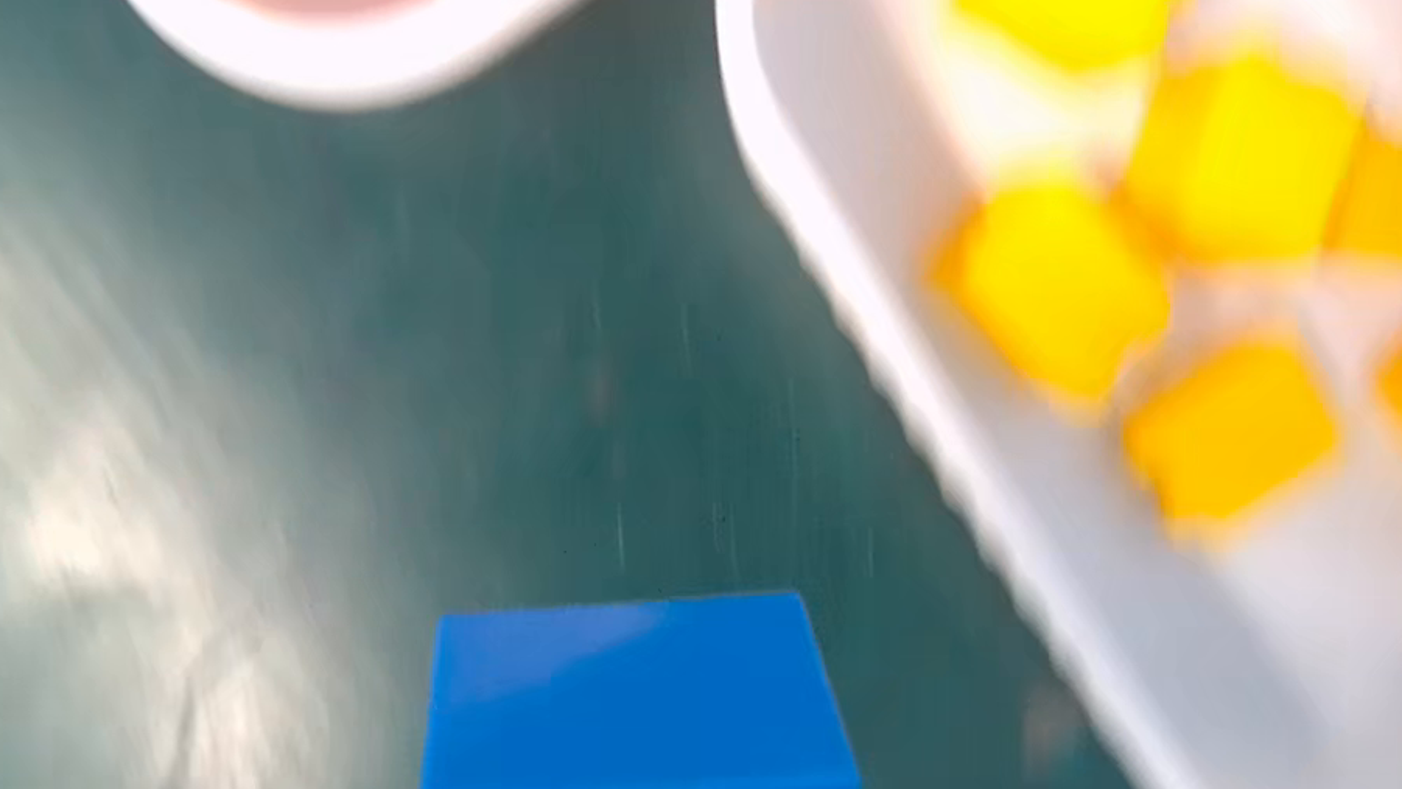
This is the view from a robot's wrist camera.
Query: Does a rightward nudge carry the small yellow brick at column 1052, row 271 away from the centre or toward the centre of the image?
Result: Away from the centre
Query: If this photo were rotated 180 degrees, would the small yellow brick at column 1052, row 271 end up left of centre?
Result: Yes
